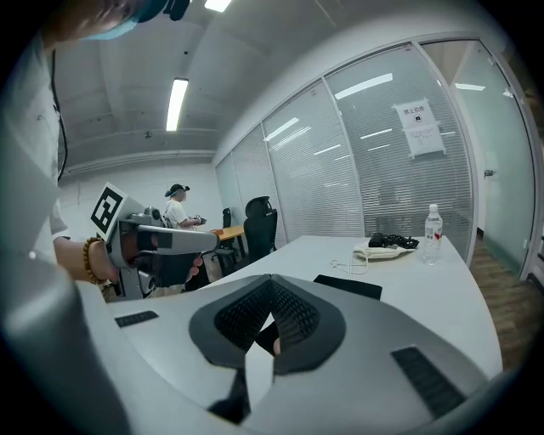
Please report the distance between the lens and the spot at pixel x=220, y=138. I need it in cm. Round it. The depth is 283 centimeters.
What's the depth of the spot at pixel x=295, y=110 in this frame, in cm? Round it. Estimated at 133 centimeters.
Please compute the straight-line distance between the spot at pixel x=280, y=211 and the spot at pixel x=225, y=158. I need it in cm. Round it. Straight line: 202 centimeters.
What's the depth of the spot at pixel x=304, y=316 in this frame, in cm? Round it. I'd say 6 centimeters.
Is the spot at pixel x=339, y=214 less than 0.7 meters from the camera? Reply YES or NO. NO
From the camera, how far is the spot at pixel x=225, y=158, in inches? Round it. Estimated at 112 inches.
